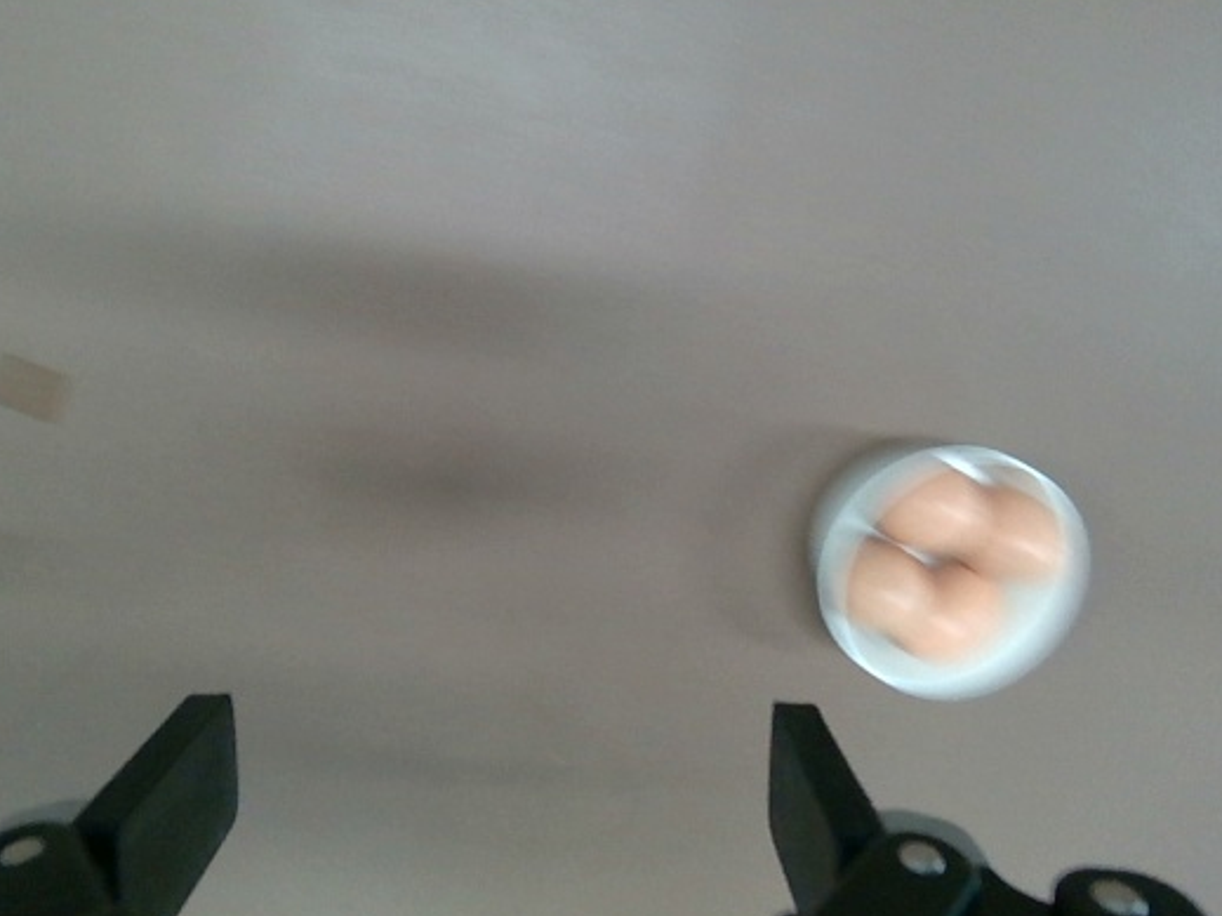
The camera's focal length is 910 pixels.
Question: If you moved each item into the custom-cut foam slot meant for the other, which would drop in easily, the egg bowl near (1039,608) or the brown egg near (938,514)?
a) the brown egg
b) the egg bowl
Answer: a

Question: Which way should the wrist camera pan, right or left, to bring the brown egg near (938,514) to the middle of the image?
a) right
b) left
Answer: a

Question: If claim one is that the egg bowl near (1039,608) is narrower than the brown egg near (938,514) and claim two is that the egg bowl near (1039,608) is wider than the brown egg near (938,514), which is accurate, claim one or claim two?
a) claim two
b) claim one
Answer: a

